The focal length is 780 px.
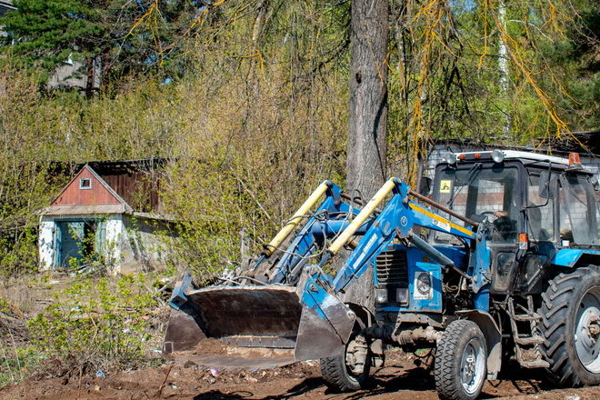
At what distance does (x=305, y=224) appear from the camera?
7923mm

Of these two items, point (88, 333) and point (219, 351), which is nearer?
point (219, 351)

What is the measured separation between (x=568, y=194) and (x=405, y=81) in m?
2.51

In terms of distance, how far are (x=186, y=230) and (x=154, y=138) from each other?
1458cm

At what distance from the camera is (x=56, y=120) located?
29937 millimetres

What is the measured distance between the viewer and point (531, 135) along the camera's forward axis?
12.5m

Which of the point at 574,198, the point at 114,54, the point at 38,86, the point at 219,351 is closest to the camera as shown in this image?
the point at 219,351

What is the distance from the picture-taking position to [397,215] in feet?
24.9

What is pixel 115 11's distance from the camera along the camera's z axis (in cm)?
1052

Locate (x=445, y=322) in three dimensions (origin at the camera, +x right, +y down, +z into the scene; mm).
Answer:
(1536, 1296, 8228)

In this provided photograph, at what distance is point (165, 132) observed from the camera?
2556 centimetres

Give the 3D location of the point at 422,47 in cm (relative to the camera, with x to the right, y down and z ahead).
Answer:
(146, -182, 926)

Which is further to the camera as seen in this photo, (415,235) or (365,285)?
(365,285)

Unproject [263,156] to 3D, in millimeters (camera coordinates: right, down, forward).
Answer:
(-641, -761, 13836)

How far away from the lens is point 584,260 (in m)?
9.23

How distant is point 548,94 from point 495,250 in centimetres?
230

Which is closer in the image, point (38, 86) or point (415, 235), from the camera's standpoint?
point (415, 235)

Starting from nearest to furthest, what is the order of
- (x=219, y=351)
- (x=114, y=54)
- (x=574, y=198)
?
(x=219, y=351) → (x=574, y=198) → (x=114, y=54)

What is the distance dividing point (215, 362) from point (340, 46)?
6000 millimetres

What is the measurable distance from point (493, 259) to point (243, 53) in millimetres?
4502

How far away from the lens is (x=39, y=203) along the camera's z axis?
22276 mm

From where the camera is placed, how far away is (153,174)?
68.5 feet

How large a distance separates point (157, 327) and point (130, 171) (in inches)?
611
